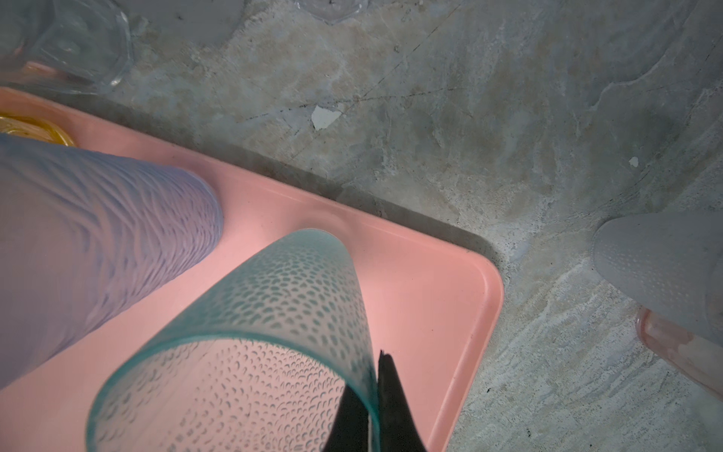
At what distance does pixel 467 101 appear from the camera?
7.35 inches

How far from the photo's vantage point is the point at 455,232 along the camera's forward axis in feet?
0.657

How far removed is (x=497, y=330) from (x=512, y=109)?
0.166m

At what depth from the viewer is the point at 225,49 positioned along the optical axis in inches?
6.59

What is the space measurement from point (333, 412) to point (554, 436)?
24.8 centimetres

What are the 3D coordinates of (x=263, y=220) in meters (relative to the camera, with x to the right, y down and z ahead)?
(-0.075, -0.002, 0.183)

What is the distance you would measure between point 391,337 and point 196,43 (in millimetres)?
239

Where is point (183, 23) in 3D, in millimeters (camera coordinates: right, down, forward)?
(-119, -120, 163)

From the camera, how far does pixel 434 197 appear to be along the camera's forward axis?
7.66 inches

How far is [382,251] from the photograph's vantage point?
19.5 centimetres

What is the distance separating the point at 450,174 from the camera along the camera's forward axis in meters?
0.193

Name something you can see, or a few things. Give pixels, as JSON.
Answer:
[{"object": "teal dimpled tumbler", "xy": [274, 297]}]

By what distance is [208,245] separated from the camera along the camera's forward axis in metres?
0.164

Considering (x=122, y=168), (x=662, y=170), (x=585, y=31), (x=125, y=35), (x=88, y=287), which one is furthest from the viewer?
(x=662, y=170)

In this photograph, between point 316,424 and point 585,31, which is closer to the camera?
point 316,424

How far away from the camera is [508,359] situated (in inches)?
8.70

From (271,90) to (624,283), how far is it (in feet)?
0.917

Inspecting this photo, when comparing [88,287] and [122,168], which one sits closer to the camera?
[88,287]
